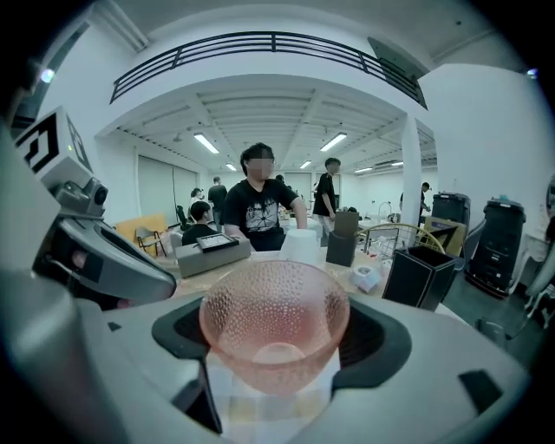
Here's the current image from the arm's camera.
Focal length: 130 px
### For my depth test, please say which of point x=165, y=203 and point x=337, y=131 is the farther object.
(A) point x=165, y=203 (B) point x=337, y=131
A

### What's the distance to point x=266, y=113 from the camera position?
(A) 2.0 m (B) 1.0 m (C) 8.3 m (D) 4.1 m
A

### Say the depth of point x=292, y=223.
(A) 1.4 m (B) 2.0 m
B

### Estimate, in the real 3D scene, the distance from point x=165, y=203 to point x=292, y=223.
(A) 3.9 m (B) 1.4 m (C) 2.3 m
A

